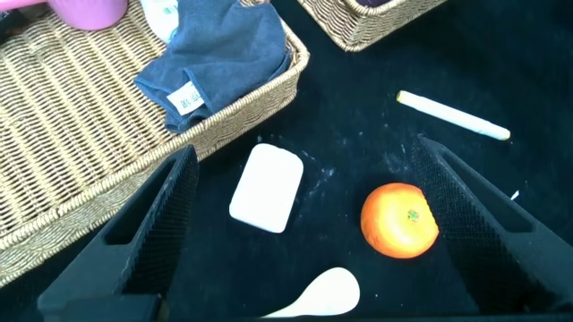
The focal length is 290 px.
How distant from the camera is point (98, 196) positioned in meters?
0.235

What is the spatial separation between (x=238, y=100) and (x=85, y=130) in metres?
0.173

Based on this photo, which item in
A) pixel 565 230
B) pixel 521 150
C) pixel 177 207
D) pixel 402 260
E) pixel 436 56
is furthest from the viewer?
pixel 436 56

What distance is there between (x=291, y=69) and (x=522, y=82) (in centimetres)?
37.2

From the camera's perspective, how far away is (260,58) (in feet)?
0.988

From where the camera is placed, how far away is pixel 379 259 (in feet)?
1.000

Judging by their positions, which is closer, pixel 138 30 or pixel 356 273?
pixel 356 273

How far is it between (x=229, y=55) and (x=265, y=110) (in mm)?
70

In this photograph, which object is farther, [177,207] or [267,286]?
[267,286]

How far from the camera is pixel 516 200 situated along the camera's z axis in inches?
13.92

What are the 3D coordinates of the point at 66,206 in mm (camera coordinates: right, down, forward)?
(-166, 36, 222)

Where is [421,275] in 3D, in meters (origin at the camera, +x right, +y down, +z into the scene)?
(0.149, 0.122, 0.305)

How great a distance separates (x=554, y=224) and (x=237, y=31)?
0.435 metres

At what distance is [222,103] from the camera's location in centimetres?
29.3

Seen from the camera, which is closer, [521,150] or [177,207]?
[177,207]

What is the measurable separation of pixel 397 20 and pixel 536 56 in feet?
0.799

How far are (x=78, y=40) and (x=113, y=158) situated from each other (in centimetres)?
16.2

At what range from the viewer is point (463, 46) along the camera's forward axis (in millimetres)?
437

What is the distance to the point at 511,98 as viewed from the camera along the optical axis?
0.411 metres

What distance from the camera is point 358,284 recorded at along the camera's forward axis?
29.3 centimetres

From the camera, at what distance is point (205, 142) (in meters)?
0.293

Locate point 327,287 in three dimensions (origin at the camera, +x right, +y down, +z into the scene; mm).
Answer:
(45, 125, 281)

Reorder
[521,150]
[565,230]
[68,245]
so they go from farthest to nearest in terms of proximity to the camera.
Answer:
[521,150], [565,230], [68,245]
